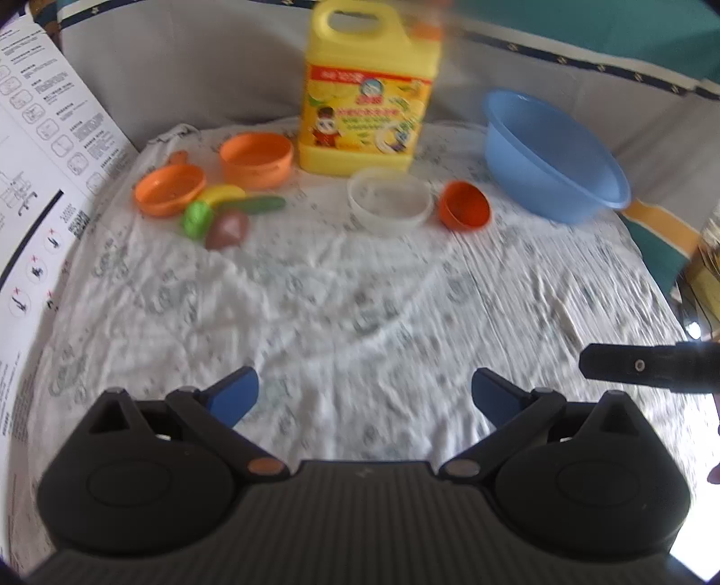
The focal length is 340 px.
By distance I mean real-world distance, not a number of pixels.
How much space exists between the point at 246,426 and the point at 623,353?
0.24 m

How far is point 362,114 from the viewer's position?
344 mm

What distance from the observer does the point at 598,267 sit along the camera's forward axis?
0.39 metres

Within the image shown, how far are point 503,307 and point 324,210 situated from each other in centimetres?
22.0

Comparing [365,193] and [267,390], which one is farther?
[365,193]

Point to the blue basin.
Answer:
[555,163]

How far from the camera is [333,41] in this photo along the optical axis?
275 mm

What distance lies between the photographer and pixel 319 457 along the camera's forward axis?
0.21 m

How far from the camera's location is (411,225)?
33.4 cm

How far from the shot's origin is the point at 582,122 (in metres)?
0.47

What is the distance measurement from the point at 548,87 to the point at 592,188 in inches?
7.67

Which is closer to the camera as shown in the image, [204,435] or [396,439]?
[204,435]

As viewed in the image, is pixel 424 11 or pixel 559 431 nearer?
pixel 559 431

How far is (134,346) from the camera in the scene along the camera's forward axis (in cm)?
23.6

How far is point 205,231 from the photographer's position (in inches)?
12.27

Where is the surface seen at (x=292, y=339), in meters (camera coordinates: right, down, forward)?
(-0.057, 0.041, 0.264)

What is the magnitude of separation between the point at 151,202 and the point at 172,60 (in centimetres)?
26.8

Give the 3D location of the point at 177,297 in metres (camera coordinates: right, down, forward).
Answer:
(-0.169, 0.008, 0.272)
